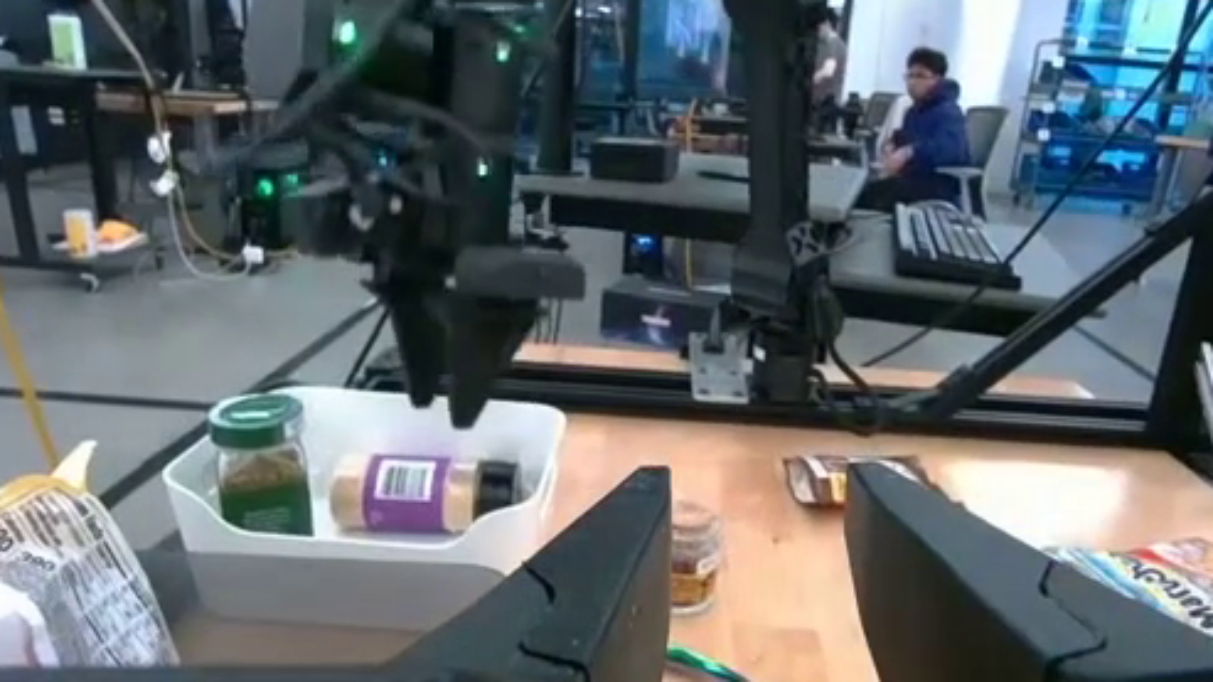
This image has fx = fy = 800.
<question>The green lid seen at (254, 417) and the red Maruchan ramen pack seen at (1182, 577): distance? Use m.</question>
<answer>About 0.518 meters, straight-line.</answer>
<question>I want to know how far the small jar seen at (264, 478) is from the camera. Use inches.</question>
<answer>16.0 inches, roughly.</answer>
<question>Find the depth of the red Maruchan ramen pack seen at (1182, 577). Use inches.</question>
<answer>The depth is 17.7 inches.</answer>
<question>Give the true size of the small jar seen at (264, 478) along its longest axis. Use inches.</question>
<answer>About 2.8 inches, I think.</answer>
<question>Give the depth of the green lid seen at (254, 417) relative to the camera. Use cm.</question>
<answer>The camera is 41.3 centimeters from the green lid seen at (254, 417).</answer>
